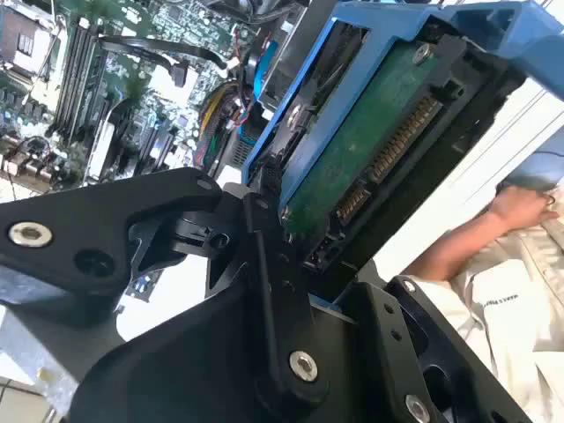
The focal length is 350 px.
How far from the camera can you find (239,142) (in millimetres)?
344

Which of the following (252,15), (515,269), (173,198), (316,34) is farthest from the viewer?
(515,269)

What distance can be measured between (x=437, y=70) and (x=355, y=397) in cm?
8.2

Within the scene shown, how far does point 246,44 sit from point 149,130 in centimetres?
16.2

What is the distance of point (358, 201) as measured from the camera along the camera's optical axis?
0.108 metres

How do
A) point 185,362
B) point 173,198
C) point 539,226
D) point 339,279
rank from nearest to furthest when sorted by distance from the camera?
point 185,362, point 173,198, point 339,279, point 539,226

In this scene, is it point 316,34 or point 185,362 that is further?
point 316,34

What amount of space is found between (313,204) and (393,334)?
0.176 ft

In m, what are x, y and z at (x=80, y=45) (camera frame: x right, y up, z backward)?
(-0.217, 0.180, -0.375)

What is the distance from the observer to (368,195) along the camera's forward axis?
106 mm

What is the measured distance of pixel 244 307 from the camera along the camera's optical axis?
0.259 ft

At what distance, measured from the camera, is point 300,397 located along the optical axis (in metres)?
0.058

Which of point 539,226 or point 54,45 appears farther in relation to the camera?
point 539,226

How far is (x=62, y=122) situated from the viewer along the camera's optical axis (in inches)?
16.77

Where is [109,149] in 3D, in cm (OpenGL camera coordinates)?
(-19.0, 6.8, -38.5)

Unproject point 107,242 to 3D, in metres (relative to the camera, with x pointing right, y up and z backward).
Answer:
(-0.034, -0.006, -0.069)

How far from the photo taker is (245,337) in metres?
0.072

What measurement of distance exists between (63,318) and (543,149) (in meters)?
0.864

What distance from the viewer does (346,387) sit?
0.246ft

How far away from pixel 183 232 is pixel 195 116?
0.349 m

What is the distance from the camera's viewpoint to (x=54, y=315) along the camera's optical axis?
2.45 inches

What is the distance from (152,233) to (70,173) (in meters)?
0.445

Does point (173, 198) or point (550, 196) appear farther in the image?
point (550, 196)
